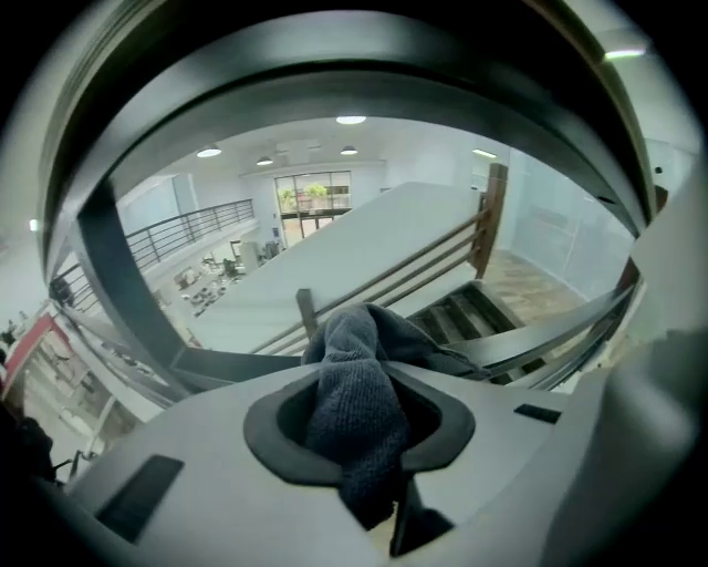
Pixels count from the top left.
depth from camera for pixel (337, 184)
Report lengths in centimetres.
Roughly 625.2 cm.

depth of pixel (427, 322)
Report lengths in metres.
Roughly 1.709 m.

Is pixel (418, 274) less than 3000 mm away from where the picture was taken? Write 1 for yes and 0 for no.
1

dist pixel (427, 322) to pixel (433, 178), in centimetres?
I get 253.1 cm.

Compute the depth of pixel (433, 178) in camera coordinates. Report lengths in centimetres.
About 256.3 cm.

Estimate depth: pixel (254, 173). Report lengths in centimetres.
Approximately 519.9 cm.

